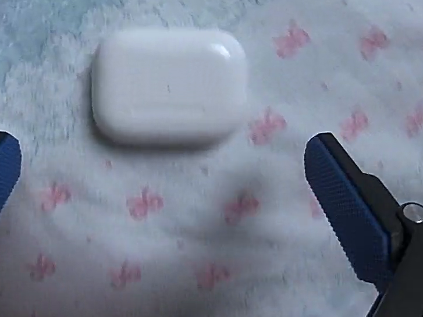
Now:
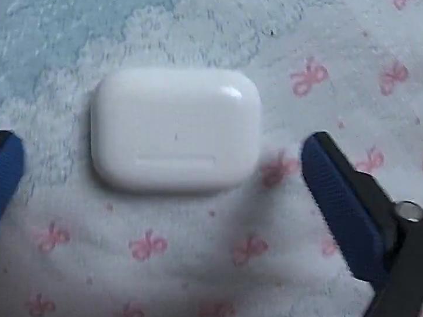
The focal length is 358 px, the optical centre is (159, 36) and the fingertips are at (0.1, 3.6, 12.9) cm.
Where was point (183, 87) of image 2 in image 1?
[175, 45]
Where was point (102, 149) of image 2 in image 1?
[102, 104]
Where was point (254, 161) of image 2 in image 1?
[241, 113]
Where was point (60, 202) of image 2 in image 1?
[62, 160]
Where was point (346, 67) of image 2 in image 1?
[326, 32]
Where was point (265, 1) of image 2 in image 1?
out of view
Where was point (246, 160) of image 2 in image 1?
[233, 111]
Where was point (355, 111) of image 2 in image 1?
[337, 74]
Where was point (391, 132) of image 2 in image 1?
[374, 95]
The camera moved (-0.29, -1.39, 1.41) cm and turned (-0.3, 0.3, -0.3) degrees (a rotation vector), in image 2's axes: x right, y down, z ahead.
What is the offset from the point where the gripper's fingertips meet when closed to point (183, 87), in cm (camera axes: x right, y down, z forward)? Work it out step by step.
Match in image 1: (175, 45)
Lens distortion: small
Corrected for the turn = (175, 45) rotated by (0.3, -0.3, 0.3) degrees = (173, 43)
Shift in y = 43 - 87 = -44 px
Pixels from centre = 43 - 36 = 7 px
Depth = (focal length * move down - pixels from centre * move ahead) / shift = (358 * (-1.39) - 7 * 1.41) / (-44) = (-497.62 - 9.87) / (-44) = -507.49 / (-44) = 11.5 cm
Right of the camera = (x - centre x) * depth / focal length = (183 - 159) * 11.5 / 358 = 0.8 cm
Down from the camera = (y - centre y) * depth / focal length = (87 - 36) * 11.5 / 358 = 1.6 cm
From the fingertips = (right, down, depth) - fingertips = (0.8, 1.6, 11.5) - (0.1, 3.6, 12.9) = (0.7, -2.0, -1.4) cm
Is that point where the fingertips would close? no
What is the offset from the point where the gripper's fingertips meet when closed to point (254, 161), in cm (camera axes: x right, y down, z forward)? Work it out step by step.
Match in image 1: (241, 113)
Lens distortion: too large to triangulate
Depth by eye ≈ 11.1 cm
Right of the camera ≈ 3.2 cm
Down from the camera ≈ 4.2 cm
From the fingertips = (right, down, depth) - fingertips = (3.2, 4.2, 11.1) - (0.1, 3.6, 12.9) = (3.1, 0.6, -1.8) cm
Is that point where the fingertips would close? maybe
